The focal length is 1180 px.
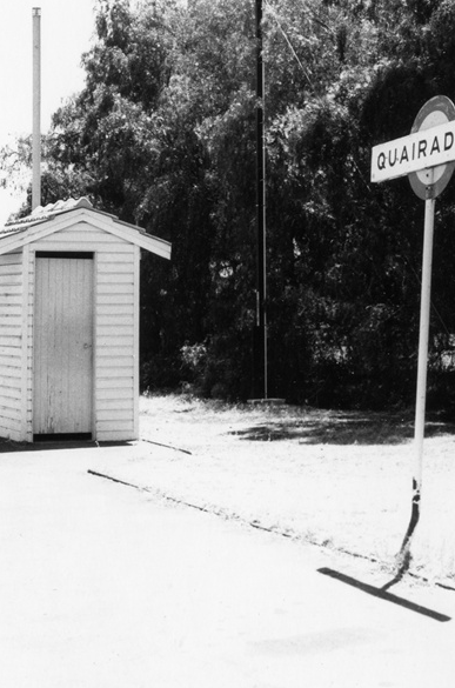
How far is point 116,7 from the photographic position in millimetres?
25367

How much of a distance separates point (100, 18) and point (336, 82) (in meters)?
8.46

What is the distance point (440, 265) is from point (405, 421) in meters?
2.34

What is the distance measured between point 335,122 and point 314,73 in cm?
266

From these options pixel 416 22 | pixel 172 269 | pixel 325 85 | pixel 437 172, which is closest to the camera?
pixel 437 172

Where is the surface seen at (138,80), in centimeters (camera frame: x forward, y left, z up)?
(2654, 202, 594)

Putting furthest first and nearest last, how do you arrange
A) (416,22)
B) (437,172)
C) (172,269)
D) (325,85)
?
(172,269) > (325,85) > (416,22) > (437,172)

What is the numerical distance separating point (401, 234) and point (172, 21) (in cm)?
1076

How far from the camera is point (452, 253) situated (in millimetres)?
15877

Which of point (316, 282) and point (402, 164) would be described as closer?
point (402, 164)

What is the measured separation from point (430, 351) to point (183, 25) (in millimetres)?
11497

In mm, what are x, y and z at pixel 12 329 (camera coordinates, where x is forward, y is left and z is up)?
(13821, 2526, 166)

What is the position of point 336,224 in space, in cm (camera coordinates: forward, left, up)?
(1955, -181, 199)

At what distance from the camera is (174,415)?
18.7 meters

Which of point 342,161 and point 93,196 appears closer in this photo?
point 342,161

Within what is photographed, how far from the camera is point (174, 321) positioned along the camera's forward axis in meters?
25.6

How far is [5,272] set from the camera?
1397cm

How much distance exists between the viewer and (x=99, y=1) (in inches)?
983

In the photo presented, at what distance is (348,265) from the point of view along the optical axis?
18.9 meters

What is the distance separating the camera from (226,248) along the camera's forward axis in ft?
79.4

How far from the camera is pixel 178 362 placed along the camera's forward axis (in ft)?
82.2

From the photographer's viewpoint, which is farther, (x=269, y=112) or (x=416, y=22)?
(x=269, y=112)

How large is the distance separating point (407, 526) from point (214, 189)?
17510 millimetres
